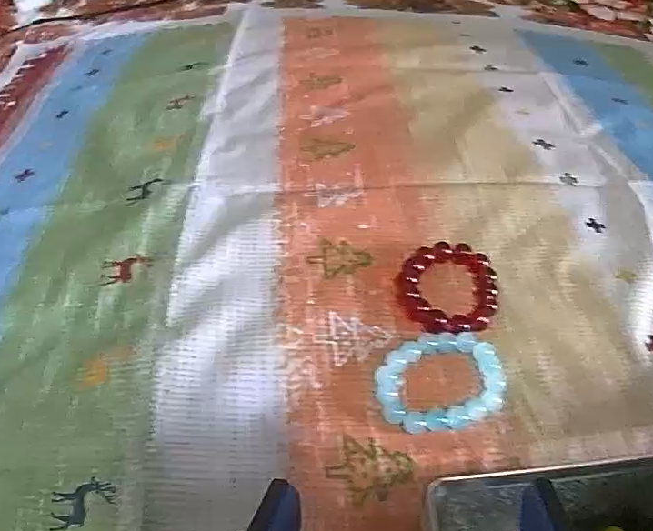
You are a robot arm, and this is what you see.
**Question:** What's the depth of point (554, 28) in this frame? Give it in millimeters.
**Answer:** 746

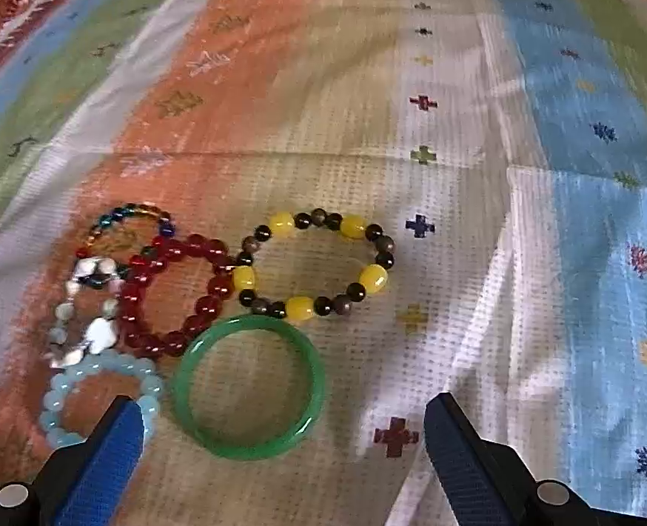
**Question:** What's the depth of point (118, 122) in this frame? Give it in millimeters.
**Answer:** 335

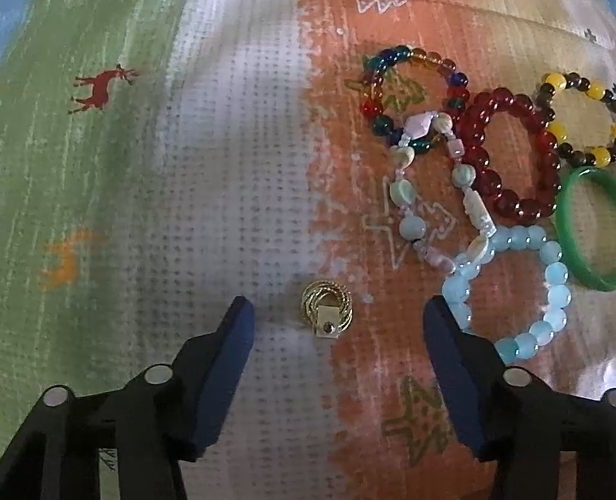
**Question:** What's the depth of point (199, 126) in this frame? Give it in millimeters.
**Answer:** 145

